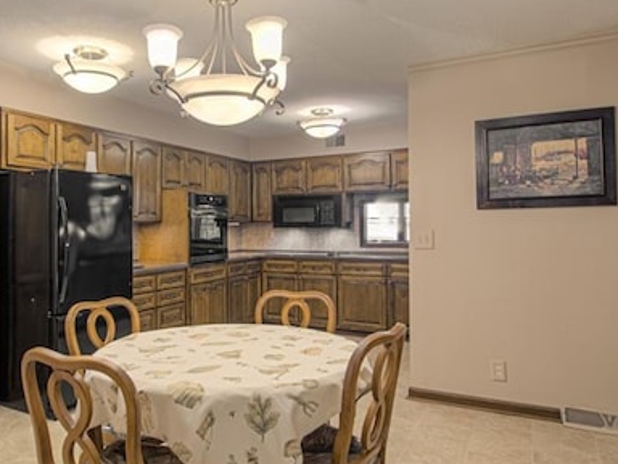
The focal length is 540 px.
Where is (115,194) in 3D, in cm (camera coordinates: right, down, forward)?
(-143, -28, 383)

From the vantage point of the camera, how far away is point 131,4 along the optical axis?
2699 millimetres

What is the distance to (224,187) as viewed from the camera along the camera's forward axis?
621 cm

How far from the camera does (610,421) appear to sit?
3.43 meters

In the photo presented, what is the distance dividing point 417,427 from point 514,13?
2442 mm

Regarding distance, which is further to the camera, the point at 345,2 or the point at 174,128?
the point at 174,128

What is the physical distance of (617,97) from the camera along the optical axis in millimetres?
3474

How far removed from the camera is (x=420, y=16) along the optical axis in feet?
10.1

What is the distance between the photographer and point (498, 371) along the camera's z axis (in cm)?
374

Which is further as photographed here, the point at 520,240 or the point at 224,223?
the point at 224,223

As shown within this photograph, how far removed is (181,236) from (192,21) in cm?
259

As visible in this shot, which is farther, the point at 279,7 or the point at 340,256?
the point at 340,256

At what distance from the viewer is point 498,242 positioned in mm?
3748

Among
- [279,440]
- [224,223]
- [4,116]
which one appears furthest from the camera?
[224,223]

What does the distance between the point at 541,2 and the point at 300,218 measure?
3971 mm

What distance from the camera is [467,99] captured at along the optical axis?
384cm

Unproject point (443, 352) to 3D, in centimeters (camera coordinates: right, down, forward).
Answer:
(94, 86, 390)

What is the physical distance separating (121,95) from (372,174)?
9.75ft

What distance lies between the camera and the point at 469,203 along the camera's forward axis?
382 centimetres

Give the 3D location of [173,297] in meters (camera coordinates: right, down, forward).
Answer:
(-1.27, 0.61, 4.83)

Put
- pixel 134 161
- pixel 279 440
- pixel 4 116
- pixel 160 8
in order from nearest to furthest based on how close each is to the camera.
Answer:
pixel 279 440
pixel 160 8
pixel 4 116
pixel 134 161

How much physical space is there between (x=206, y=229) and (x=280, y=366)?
3.76m

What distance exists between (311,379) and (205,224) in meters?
3.92
